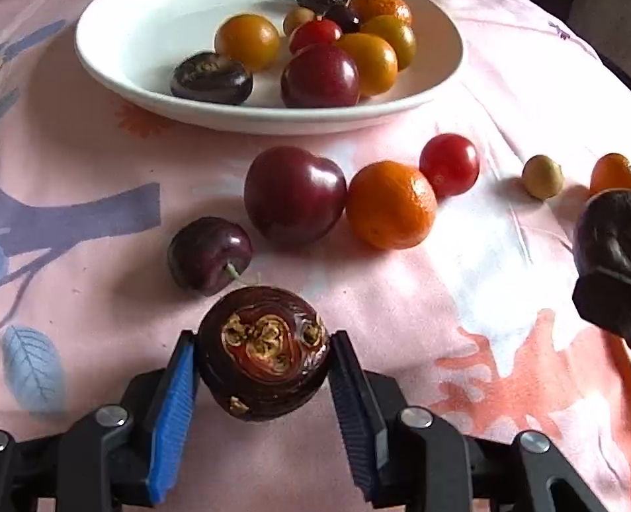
[request] What's the depth to the spot at 227,337?
A: 4.1 cm B: 18.0 cm C: 11.0 cm D: 6.7 cm
[reply] C: 11.0 cm
[request] What's the depth to the spot at 370,17?
A: 23.2 cm B: 12.1 cm
[reply] A: 23.2 cm
[request] What's the depth to the spot at 481,401?
A: 9.1 cm B: 5.9 cm C: 14.2 cm
[reply] C: 14.2 cm
